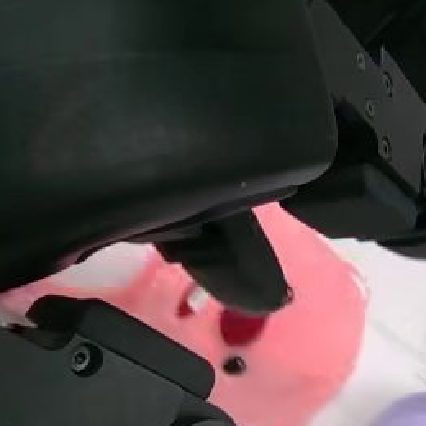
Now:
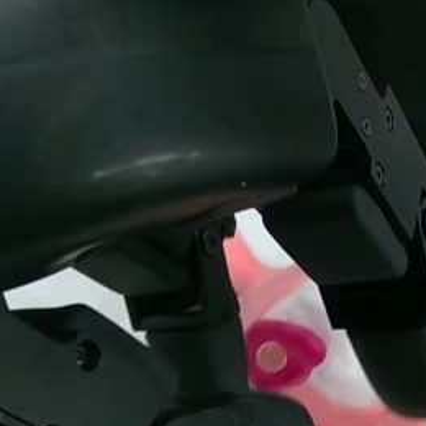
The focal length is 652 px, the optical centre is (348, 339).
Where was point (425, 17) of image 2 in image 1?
out of view
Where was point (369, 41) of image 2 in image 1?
out of view
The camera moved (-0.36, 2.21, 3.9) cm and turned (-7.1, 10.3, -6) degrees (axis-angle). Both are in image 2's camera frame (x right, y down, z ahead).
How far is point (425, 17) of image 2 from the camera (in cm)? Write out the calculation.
In image 1: out of view, so can't triangulate
Depth by eye ≈ 77.2 cm
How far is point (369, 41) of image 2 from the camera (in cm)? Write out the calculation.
In image 1: out of view, so can't triangulate
Depth by eye ≈ 80.0 cm
